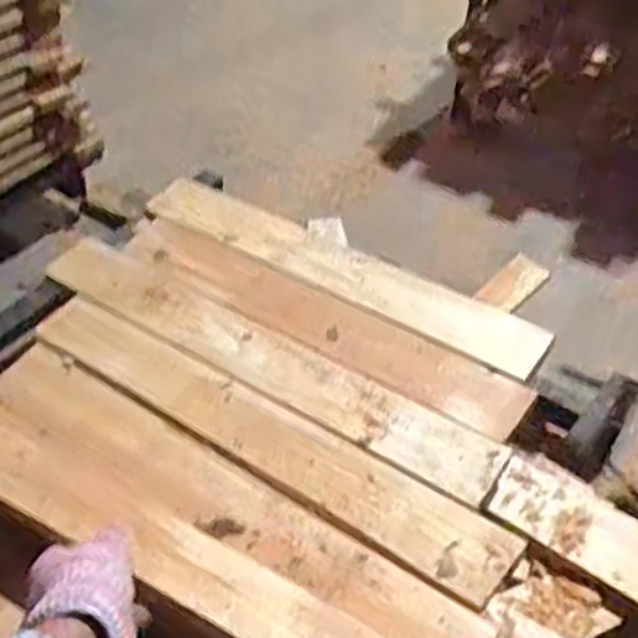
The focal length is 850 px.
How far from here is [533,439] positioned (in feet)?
4.906

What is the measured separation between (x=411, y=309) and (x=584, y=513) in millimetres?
266

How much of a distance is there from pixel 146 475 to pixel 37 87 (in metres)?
1.373

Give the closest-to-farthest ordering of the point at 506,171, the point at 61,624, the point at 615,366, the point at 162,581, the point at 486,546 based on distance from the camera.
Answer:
the point at 61,624 → the point at 162,581 → the point at 486,546 → the point at 615,366 → the point at 506,171

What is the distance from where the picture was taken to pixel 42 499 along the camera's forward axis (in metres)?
0.696

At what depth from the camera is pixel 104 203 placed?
7.148 feet

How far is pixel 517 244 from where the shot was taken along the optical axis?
2.284 meters

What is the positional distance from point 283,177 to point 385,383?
1741 mm

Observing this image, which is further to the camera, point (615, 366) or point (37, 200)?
point (37, 200)

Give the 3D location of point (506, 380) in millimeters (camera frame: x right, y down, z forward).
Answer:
(178, 59, 813)

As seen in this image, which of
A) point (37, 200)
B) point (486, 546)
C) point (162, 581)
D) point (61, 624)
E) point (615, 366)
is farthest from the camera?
point (37, 200)

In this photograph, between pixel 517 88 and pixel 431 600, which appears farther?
pixel 517 88

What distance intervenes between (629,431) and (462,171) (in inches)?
35.11

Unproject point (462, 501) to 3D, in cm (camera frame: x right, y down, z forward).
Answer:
(12.4, 15.7, 72.7)

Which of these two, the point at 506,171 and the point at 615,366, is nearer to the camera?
the point at 615,366

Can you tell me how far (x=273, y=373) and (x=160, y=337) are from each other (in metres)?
0.125

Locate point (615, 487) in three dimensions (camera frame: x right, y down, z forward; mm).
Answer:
(527, 301, 1518)

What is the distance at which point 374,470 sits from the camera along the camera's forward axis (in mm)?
749

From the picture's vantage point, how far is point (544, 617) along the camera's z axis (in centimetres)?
78.6

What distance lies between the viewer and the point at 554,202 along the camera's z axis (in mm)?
2243

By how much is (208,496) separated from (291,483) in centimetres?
7.4

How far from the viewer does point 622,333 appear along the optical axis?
185.3cm

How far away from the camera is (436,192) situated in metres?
2.281
